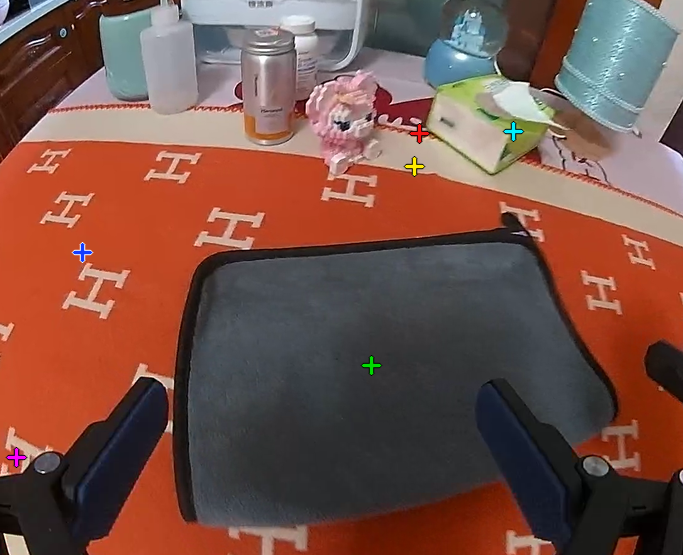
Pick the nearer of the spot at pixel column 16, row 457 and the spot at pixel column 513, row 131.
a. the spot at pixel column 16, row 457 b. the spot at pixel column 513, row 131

a

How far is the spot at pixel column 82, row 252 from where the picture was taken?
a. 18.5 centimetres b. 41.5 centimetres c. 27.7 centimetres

c

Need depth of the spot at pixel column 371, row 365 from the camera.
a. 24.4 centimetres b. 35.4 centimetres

a

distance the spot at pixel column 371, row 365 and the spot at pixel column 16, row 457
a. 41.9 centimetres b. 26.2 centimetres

b

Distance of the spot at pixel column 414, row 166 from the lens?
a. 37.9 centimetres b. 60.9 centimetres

a

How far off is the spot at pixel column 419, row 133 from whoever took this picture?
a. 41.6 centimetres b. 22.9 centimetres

a

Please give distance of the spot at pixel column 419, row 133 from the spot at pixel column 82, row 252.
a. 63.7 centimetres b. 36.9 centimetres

b

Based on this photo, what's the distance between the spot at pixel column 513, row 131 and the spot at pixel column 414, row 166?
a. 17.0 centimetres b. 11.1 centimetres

b

